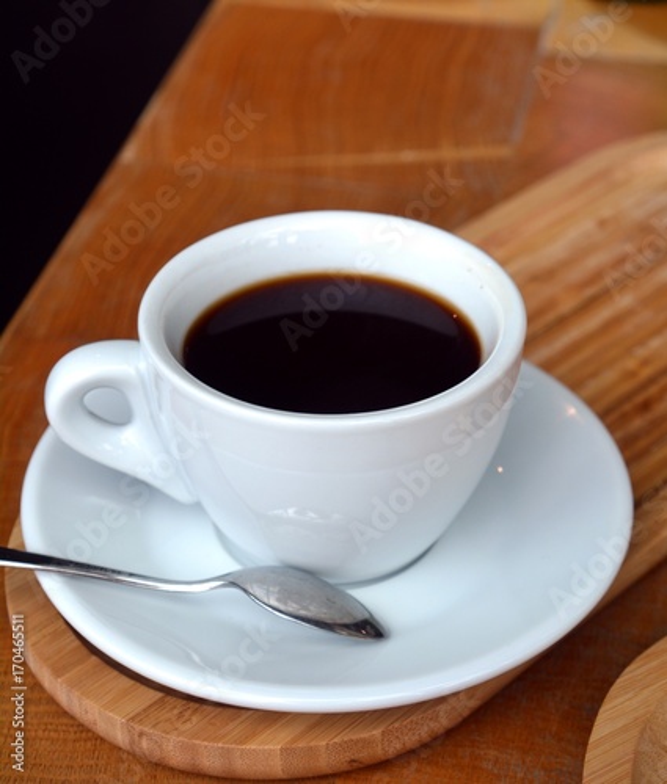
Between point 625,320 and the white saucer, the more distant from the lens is point 625,320.
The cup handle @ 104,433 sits 41 cm from the camera.
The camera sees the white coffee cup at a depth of 37 cm.
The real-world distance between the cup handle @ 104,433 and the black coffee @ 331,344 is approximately 6 cm.
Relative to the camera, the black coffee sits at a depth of 41 cm.
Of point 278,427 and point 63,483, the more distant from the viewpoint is point 63,483.
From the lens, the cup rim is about 36 cm away.
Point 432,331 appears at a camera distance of 41 cm.
